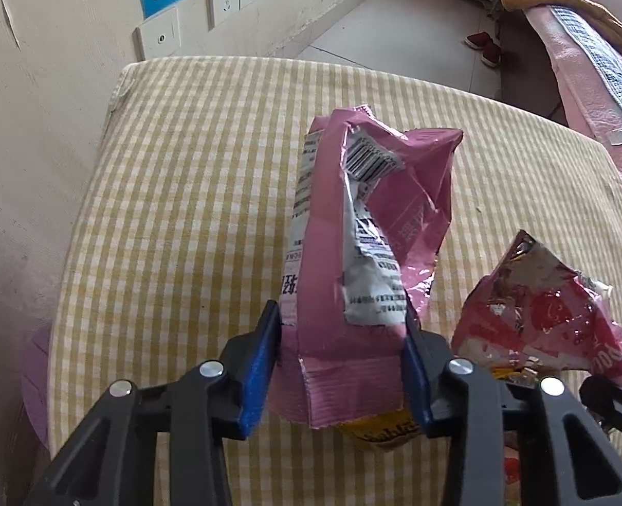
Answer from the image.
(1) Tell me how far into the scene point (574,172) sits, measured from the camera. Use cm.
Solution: Around 23.4 cm.
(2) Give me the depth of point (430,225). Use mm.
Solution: Around 139 mm.
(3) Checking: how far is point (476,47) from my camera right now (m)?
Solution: Around 1.113 m.
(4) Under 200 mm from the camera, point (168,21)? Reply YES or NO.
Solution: NO.
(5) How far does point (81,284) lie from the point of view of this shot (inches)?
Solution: Around 5.7 in.
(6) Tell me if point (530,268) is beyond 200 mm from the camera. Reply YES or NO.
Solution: NO.
